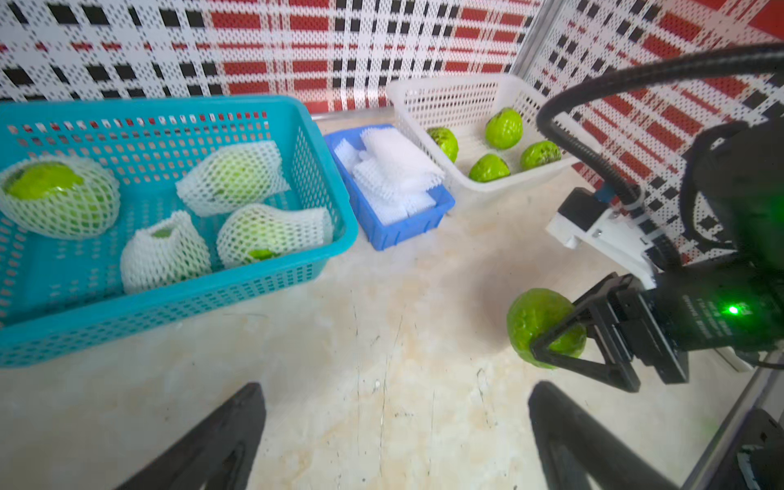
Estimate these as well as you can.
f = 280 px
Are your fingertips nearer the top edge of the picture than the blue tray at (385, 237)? No.
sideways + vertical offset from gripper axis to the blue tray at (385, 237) Go 0.015 meters left and 0.076 meters down.
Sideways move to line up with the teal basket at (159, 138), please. My estimate is 0.298 meters left.
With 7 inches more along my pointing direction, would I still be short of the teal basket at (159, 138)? Yes
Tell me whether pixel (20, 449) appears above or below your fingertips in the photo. In the photo, pixel (20, 449) is below the fingertips.
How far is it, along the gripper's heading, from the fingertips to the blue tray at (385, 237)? The blue tray at (385, 237) is 0.276 meters ahead.
